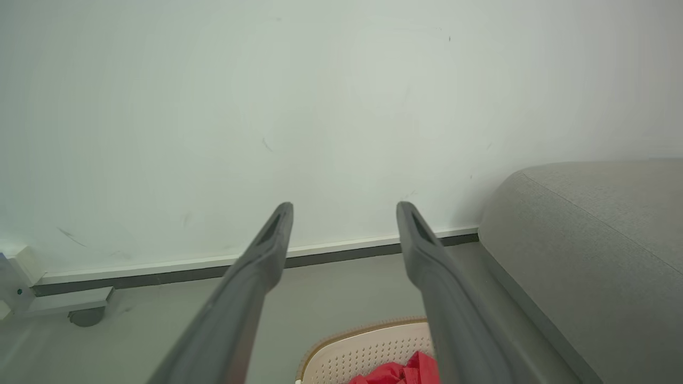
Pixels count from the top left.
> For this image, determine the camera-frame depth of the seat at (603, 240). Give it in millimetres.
422 mm.
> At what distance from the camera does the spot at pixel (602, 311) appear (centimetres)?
40.6 cm.
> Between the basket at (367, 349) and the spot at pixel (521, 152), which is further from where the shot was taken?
The spot at pixel (521, 152).
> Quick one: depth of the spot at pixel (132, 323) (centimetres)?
55.3 cm.
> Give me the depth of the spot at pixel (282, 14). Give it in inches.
17.6 in.
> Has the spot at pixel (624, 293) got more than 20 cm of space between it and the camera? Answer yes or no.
Yes.
